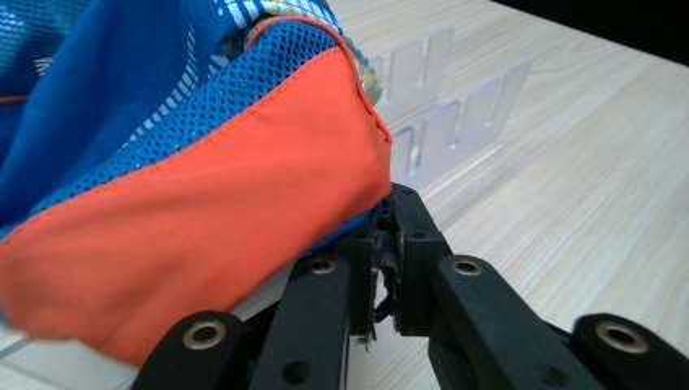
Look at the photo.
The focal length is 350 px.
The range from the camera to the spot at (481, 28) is four hundred twenty-five millimetres.
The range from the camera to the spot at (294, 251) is seventy-five millimetres.
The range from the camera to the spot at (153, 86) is one hundred fifty millimetres.
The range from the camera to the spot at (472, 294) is sixty-four millimetres.
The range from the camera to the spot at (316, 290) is sixty-six millimetres.
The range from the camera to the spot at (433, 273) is seventy-seven millimetres.
